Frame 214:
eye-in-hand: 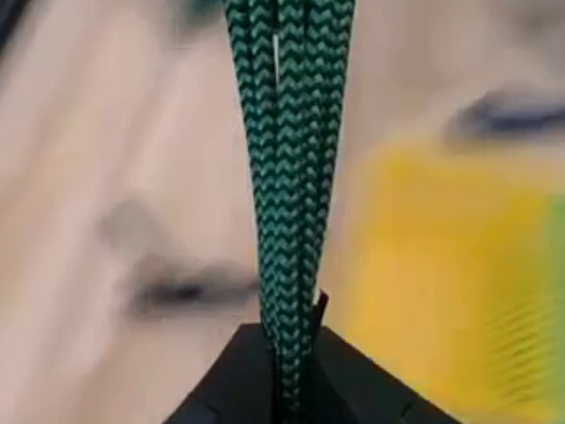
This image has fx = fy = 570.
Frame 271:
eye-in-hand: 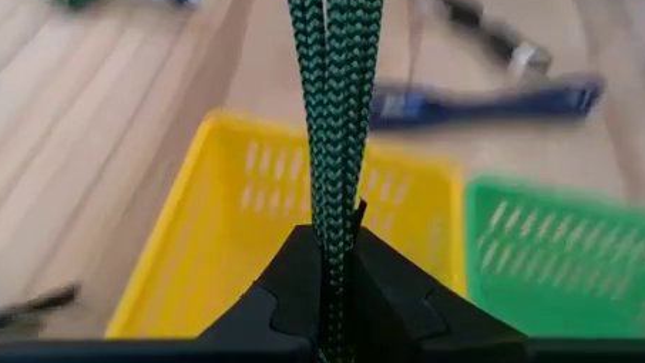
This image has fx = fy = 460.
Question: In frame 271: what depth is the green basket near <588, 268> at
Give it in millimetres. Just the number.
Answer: 222

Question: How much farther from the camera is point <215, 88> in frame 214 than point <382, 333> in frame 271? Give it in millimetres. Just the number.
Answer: 378

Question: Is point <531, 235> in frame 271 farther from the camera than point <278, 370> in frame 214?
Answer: Yes

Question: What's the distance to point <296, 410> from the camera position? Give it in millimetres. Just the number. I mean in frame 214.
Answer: 90

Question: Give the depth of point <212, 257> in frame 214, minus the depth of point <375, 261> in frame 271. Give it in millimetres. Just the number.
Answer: 289

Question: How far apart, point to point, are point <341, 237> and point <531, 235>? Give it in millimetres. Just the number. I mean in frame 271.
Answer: 149

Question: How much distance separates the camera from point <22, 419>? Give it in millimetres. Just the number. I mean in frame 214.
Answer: 309

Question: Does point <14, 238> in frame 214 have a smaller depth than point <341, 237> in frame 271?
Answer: No

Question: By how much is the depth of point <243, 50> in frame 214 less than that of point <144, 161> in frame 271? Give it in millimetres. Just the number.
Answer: 160

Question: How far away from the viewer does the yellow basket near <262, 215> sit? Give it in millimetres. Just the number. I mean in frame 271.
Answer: 221

